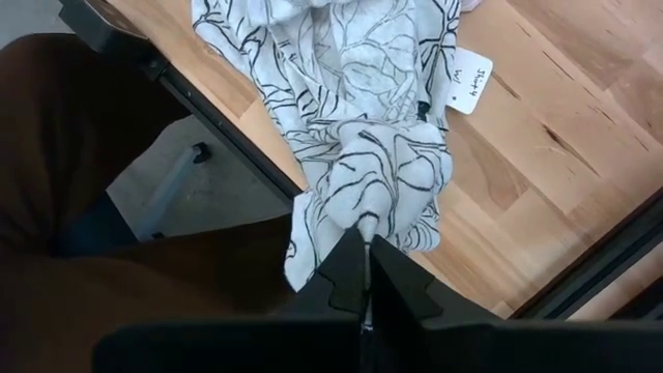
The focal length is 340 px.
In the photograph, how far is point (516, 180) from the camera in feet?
0.919

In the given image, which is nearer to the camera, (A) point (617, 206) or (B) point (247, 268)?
(A) point (617, 206)

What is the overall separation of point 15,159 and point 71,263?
0.606 feet

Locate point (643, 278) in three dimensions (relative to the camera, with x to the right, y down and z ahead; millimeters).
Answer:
(249, 72, 265)

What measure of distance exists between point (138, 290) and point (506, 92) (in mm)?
567

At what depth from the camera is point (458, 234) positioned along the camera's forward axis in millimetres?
291

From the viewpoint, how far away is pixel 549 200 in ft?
0.912

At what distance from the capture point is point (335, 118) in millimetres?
242

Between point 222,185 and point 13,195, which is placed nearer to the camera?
point 13,195

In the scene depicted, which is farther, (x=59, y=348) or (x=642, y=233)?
(x=59, y=348)

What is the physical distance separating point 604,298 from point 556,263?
0.043m

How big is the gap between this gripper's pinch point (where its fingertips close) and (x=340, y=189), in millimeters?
21

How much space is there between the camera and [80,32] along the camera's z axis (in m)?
0.258

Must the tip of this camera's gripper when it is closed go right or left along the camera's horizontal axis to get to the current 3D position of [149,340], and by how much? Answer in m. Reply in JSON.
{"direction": "left", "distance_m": 0.030}

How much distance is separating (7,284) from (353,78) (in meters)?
0.576

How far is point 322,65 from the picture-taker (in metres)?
0.256

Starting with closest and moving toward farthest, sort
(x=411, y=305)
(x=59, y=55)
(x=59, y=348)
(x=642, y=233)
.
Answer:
(x=411, y=305)
(x=642, y=233)
(x=59, y=348)
(x=59, y=55)

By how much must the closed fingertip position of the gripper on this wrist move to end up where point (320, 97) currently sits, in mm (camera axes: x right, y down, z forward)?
(-19, -85, 135)

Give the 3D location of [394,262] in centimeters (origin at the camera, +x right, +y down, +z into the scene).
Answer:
(1.5, 1.8, 8.1)

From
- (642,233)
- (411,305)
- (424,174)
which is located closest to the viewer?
(411,305)

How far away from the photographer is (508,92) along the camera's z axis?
10.77 inches

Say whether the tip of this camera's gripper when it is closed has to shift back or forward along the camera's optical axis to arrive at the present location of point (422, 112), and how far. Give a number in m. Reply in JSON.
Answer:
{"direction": "forward", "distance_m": 0.144}

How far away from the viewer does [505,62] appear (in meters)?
0.271

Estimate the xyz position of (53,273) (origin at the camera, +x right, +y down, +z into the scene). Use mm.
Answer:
(-424, 129, 505)

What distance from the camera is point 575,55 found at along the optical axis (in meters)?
0.264

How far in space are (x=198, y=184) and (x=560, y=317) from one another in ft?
3.403

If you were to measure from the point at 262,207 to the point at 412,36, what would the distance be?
2.964ft
